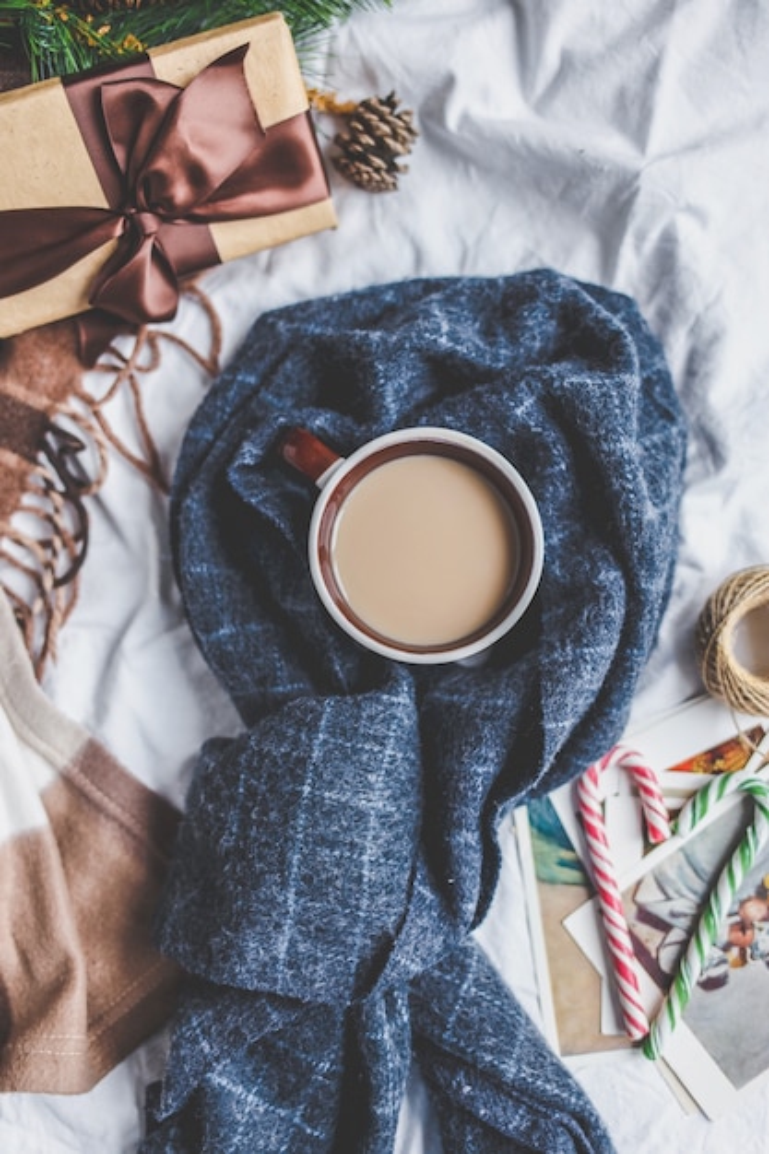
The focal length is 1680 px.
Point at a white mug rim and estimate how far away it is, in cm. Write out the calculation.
Pixel: (520, 494)
Edges: (390, 432), (465, 660)
Size in the image = √((465 - 390)² + (660 - 432)²) = 240 px
Physical size ≈ 9.1 cm
Depth = focal length × physical size / size in the image = 1680 × 9.1 / 240 = 63.7 cm
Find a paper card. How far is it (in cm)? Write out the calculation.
Pixel: (554, 941)
Edges: (535, 802), (583, 1053)
Size in the image = √((583 - 535)² + (1053 - 802)²) = 256 px
Physical size ≈ 10.5 cm
Depth = focal length × physical size / size in the image = 1680 × 10.5 / 256 = 68.9 cm
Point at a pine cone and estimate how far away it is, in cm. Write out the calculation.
Pixel: (375, 144)
Edges: (362, 187), (391, 93)
Size in the image = √((391 - 362)² + (187 - 93)²) = 98 px
Physical size ≈ 4.1 cm
Depth = focal length × physical size / size in the image = 1680 × 4.1 / 98 = 70.3 cm
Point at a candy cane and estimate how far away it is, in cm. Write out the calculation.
Pixel: (607, 871)
Edges: (618, 745), (629, 1036)
Size in the image = √((629 - 618)² + (1036 - 745)²) = 291 px
Physical size ≈ 11.9 cm
Depth = focal length × physical size / size in the image = 1680 × 11.9 / 291 = 68.7 cm
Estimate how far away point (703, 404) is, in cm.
70.0
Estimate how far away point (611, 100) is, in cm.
70.6
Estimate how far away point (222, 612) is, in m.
0.683
